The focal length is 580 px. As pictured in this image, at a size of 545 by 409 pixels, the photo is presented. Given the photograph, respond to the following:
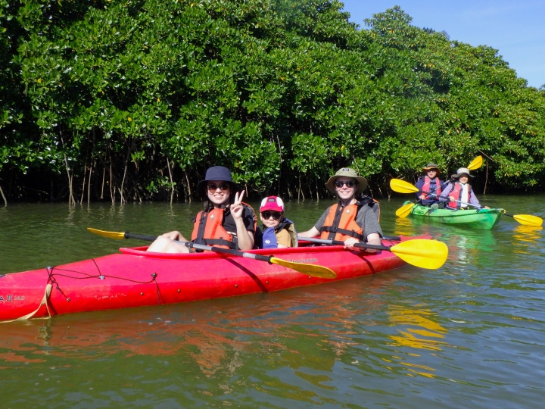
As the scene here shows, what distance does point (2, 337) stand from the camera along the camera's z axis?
15.4ft

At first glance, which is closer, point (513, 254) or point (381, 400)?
point (381, 400)

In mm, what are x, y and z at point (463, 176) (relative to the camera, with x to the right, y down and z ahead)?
(4281, -619, 13086)

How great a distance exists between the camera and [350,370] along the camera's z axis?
421cm

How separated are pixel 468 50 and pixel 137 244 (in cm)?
2389

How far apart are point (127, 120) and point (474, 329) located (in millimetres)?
10645

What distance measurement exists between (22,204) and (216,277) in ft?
33.0

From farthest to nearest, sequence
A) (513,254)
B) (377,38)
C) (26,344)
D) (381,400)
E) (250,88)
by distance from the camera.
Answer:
(377,38)
(250,88)
(513,254)
(26,344)
(381,400)

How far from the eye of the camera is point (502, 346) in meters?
4.71

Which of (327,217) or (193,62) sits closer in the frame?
(327,217)

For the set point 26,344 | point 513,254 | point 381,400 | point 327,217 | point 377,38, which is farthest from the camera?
point 377,38

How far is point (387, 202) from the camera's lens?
61.1 ft

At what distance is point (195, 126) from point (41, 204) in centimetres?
425

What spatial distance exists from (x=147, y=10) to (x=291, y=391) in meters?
13.5

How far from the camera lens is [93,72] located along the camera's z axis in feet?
44.8

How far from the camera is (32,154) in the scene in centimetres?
1330

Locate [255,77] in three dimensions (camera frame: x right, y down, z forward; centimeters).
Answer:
(-46, -342, 1574)

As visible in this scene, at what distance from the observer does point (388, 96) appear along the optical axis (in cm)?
1922

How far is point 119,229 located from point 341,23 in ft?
45.3

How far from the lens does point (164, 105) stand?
46.5 feet

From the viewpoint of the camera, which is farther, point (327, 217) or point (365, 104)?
point (365, 104)

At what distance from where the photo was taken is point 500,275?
7.38m

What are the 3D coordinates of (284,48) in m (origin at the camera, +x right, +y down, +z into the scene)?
(0.35, -4.71, 17.67)
